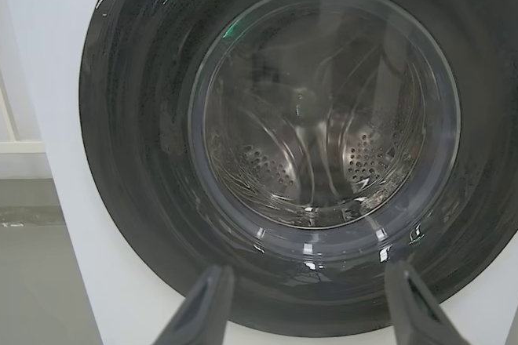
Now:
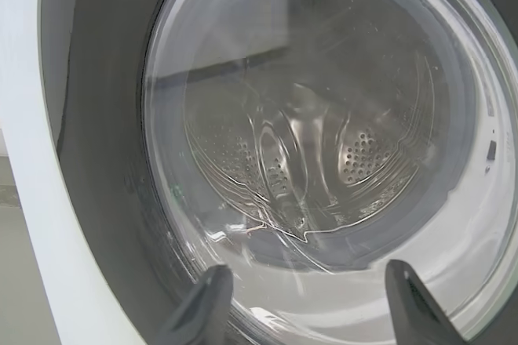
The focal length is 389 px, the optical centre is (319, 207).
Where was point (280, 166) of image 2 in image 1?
[285, 171]
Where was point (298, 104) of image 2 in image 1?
[302, 111]
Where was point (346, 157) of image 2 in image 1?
[350, 157]
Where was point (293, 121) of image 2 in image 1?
[297, 127]
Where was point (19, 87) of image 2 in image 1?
[59, 113]
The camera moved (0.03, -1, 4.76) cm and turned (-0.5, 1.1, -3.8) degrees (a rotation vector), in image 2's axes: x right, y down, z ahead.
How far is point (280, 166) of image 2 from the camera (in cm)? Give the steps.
Same point in image 1: (285, 171)
Lens distortion: small
Corrected for the turn = (285, 171) rotated by (0.5, -1.1, 3.8) degrees = (280, 165)
Shift in y = 165 - 166 = -1 px, too small to triangulate
Depth ≈ 41.5 cm
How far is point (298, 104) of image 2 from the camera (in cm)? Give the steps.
Same point in image 1: (302, 111)
Lens distortion: small
Corrected for the turn = (302, 111) rotated by (0.5, -1.1, 3.8) degrees = (301, 106)
Shift in x = 301 - 298 = 3 px, too small to triangulate
Depth ≈ 39.0 cm
